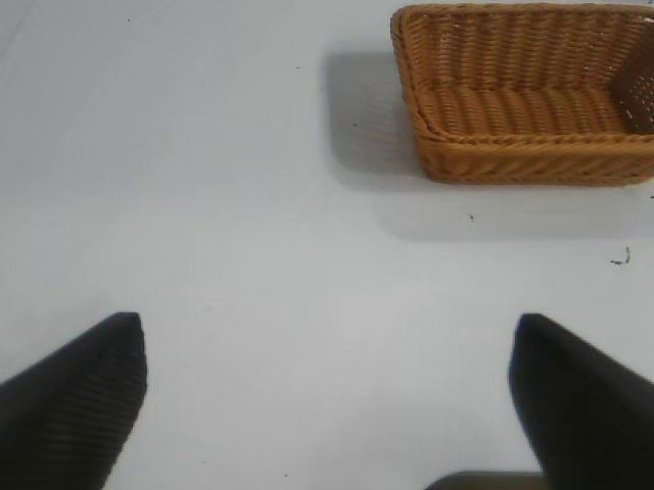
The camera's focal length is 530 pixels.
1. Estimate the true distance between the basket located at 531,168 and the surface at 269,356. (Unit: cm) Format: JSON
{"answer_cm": 24.5}
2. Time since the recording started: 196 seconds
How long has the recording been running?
196 seconds
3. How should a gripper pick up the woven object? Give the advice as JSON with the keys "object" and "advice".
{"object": "woven basket", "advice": "Grip one wall at the rim with gentle pressure, lift slowly and keep it level so the weave isn't crushed."}
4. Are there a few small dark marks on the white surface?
Yes, there are.
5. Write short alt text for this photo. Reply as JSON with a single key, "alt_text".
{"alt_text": "An empty brown woven basket on a white surface, with dark gripper fingers at the lower left and right."}
